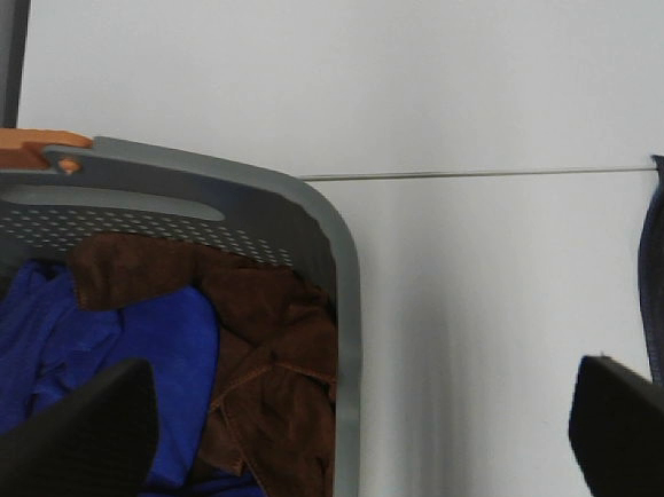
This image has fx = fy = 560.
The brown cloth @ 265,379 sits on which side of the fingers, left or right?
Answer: That's left.
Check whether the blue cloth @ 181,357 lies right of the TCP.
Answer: No
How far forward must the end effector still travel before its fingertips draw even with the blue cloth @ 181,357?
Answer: Around 7.7 in forward.
